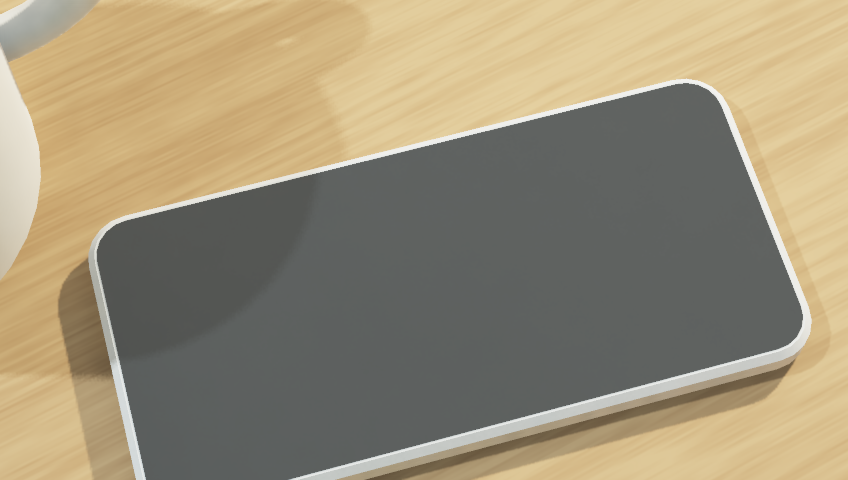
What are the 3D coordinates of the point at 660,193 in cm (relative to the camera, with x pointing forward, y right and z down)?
(39.2, 5.0, -1.0)

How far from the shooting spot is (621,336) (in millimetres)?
379

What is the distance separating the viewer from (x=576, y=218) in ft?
1.28

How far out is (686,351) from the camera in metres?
0.38

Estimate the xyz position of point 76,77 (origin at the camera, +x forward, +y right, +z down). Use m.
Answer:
(0.414, -0.078, -0.037)

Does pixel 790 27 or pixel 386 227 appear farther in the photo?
pixel 790 27

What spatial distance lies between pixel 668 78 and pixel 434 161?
5.9 centimetres

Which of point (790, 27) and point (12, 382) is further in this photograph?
point (790, 27)

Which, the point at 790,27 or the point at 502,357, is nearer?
the point at 502,357

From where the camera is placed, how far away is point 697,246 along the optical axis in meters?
0.39

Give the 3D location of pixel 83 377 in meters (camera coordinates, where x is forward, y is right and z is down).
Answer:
(0.384, -0.071, 0.029)

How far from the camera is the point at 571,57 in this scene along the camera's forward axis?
416 mm

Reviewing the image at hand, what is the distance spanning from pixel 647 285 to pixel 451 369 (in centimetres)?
4.5

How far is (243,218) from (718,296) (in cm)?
10.1

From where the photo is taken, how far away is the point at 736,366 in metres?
0.38

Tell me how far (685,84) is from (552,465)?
9.0cm

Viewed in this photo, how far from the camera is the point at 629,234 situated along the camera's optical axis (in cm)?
38.8

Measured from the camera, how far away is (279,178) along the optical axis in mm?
396

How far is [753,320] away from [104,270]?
135 millimetres

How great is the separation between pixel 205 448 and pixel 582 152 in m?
0.10

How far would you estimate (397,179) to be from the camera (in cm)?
39.4
